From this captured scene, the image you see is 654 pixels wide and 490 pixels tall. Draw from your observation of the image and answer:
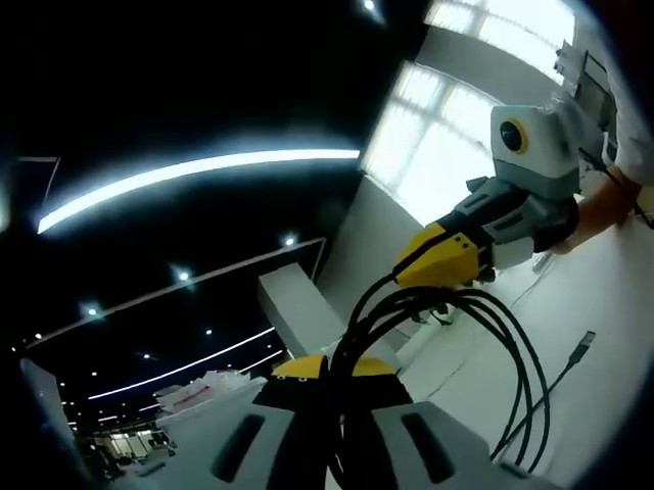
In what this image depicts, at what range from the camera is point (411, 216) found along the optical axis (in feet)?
8.778

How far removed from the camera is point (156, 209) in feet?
5.496

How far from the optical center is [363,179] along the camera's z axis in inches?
123.81

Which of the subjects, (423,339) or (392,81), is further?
(392,81)

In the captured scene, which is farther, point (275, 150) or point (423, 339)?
point (275, 150)

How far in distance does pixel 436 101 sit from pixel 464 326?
2.482 m

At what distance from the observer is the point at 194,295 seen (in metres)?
2.827

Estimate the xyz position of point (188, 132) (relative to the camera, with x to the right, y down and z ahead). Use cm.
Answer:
(-130.2, -104.1, 138.4)

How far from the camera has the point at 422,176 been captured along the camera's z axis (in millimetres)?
2405

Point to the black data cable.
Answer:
[518,359]

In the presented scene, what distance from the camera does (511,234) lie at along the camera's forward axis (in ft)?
0.330

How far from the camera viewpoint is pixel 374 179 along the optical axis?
2989 mm

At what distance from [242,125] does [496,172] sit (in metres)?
2.172

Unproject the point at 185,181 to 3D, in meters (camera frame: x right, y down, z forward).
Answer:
(-1.515, -0.688, 1.732)

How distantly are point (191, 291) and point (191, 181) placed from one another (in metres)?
1.809

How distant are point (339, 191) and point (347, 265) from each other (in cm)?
141.2

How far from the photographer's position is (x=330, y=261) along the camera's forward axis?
4398 millimetres

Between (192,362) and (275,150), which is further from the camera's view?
(192,362)
